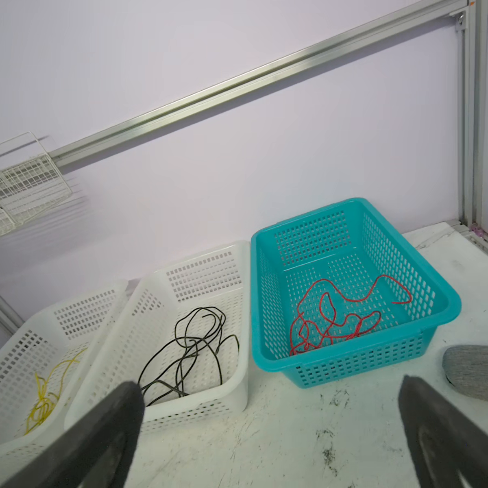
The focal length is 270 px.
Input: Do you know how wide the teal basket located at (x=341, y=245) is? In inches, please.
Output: 10.3 in.
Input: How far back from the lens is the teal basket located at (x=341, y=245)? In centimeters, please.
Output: 63.4 cm.
